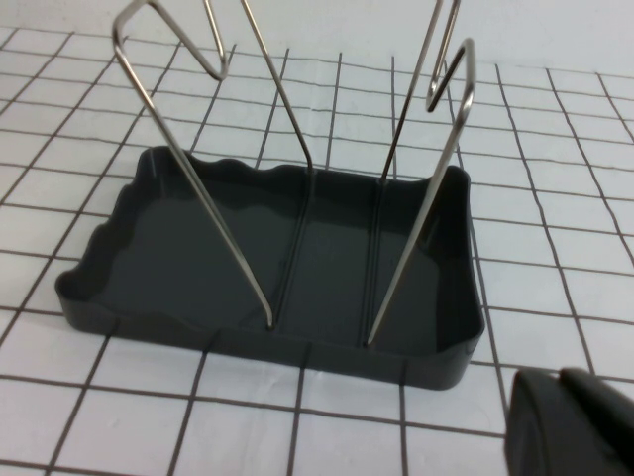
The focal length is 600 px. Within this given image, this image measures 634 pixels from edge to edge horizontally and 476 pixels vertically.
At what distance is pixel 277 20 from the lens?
0.531 metres

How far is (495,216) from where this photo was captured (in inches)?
16.06

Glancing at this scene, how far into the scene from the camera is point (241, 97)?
19.24 inches

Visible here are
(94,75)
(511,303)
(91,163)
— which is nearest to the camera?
(511,303)

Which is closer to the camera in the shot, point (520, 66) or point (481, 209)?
point (481, 209)

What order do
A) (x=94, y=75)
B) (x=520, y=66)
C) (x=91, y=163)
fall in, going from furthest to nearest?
(x=520, y=66) > (x=94, y=75) > (x=91, y=163)

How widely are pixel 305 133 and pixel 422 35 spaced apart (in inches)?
6.50

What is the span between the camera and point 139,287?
1.084ft

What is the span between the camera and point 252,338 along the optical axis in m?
0.290

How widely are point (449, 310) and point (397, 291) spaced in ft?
0.101

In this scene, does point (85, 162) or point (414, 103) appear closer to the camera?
point (85, 162)

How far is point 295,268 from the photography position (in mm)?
351

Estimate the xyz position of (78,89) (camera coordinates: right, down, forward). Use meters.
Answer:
(-0.185, -0.126, 0.473)

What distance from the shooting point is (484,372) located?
1.024 feet

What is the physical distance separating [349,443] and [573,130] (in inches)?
13.87

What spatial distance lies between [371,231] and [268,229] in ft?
0.213

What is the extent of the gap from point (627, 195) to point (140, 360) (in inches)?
13.99

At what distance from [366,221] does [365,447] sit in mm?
155

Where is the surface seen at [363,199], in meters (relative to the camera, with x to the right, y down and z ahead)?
(0.031, -0.033, 0.387)

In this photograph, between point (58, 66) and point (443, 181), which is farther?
point (58, 66)

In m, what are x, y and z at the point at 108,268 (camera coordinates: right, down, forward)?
(-0.115, 0.010, 0.337)

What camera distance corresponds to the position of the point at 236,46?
1.795 feet

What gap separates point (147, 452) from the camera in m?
0.264
